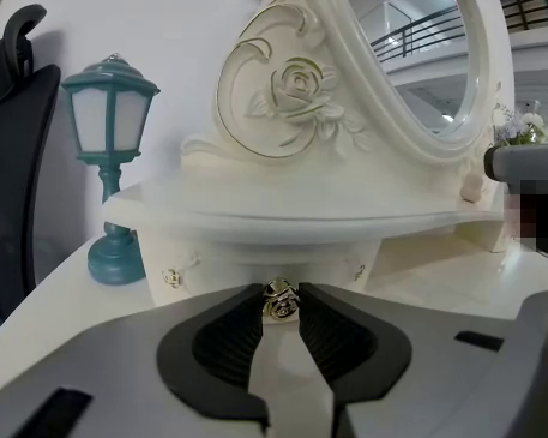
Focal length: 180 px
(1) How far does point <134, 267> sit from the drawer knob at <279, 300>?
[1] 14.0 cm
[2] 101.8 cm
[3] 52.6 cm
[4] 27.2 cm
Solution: 1
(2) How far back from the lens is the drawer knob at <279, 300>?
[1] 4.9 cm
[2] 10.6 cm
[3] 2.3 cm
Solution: 2
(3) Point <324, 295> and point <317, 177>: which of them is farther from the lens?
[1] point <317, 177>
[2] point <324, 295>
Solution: 1
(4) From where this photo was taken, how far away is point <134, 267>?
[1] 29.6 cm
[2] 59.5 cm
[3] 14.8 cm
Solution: 3
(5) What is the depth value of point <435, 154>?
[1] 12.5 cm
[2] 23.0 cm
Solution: 2
